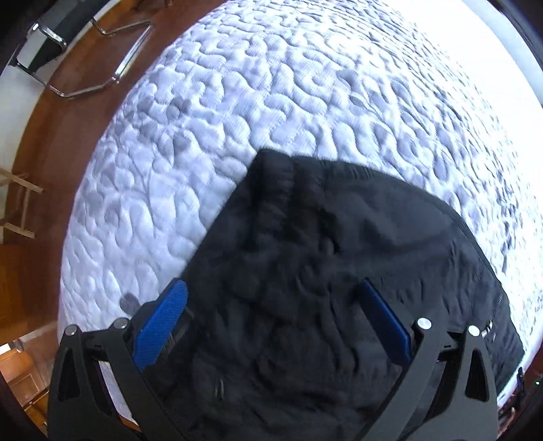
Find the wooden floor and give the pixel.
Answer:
[44, 152]

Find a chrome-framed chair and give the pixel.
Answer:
[78, 44]

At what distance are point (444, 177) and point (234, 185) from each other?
0.176m

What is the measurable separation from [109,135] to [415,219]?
0.267 metres

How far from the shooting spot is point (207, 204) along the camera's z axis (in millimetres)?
133

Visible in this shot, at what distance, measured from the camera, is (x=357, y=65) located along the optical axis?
5.22 inches

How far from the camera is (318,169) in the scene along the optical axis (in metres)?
0.130

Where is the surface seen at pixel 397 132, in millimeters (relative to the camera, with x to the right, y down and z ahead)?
(100, -74, 133)

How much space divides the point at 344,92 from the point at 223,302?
176mm

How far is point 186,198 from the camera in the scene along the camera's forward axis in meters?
0.134

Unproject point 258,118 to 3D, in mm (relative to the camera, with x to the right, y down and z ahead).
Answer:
(-10, -72, 129)

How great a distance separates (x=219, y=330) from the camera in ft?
0.383

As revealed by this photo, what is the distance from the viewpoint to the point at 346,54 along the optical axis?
0.435ft

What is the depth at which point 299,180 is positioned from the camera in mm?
128

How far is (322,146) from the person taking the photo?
0.131 m

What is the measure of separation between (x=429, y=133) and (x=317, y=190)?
0.129m
